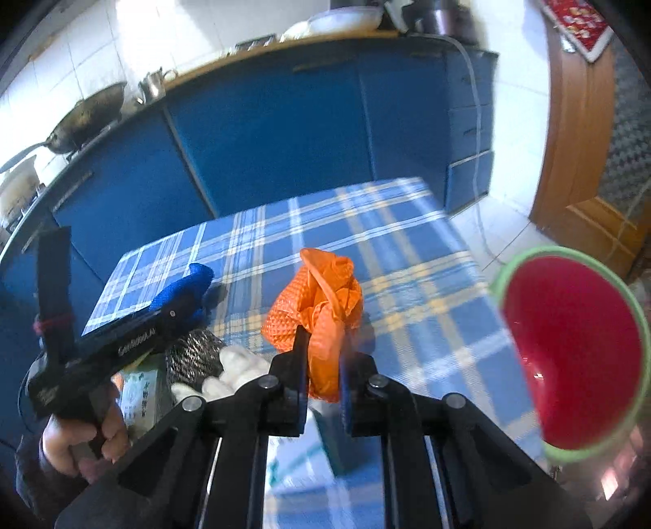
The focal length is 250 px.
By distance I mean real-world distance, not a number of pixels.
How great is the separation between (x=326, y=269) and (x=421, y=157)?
0.818m

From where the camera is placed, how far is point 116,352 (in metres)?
0.103

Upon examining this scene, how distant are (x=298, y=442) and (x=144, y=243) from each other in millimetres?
601

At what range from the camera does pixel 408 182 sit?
1.036 feet

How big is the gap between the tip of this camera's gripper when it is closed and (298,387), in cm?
5.4

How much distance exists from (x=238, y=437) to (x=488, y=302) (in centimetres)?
19.8

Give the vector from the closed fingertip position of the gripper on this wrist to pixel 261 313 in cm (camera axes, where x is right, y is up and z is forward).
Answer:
(-5.7, -0.3, 9.1)

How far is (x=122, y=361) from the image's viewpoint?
10.6 centimetres

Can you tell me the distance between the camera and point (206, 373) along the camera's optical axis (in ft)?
0.517

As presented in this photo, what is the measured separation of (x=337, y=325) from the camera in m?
0.111

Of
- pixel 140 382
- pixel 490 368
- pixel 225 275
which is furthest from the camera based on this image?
pixel 225 275

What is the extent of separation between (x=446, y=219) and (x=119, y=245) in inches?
26.75

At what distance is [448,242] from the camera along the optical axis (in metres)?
0.226

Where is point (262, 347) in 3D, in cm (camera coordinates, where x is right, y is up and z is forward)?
(-5.0, -6.4, 19.6)

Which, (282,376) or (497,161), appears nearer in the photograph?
(282,376)

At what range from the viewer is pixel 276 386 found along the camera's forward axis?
0.074 m

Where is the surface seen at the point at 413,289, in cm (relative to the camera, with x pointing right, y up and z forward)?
(7.6, -1.7, 20.0)

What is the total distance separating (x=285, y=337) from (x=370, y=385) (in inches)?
2.27

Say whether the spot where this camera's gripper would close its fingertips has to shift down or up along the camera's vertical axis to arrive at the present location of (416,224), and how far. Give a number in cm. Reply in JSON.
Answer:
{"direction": "up", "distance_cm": 8.6}

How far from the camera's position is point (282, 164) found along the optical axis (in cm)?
57.4

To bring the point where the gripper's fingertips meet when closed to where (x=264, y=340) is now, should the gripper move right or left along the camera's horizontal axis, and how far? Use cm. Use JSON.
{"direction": "left", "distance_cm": 5.0}

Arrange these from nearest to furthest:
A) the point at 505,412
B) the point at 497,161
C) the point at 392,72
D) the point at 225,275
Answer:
the point at 505,412
the point at 225,275
the point at 392,72
the point at 497,161

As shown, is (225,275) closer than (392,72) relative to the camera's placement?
Yes

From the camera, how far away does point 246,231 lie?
31.9cm

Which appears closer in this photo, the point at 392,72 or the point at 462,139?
the point at 392,72

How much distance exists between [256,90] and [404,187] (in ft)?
1.308

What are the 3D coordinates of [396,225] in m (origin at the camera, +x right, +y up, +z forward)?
(0.079, 0.047, 0.259)
